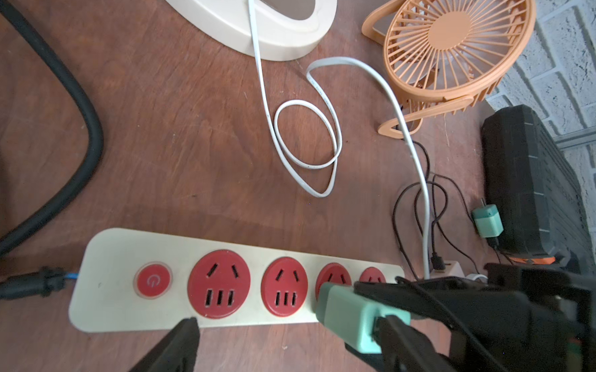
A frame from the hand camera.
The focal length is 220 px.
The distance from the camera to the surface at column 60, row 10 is 13.5 centimetres.
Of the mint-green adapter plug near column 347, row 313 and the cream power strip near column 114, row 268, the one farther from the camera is the mint-green adapter plug.
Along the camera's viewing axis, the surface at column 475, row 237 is 39.1 centimetres out.
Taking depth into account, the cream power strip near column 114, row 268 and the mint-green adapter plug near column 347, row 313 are 12.5 centimetres apart.
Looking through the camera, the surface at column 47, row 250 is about 11.0 centimetres away.
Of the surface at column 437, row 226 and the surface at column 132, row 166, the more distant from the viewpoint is the surface at column 437, row 226.
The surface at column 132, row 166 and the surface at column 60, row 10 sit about 9.6 centimetres from each other.
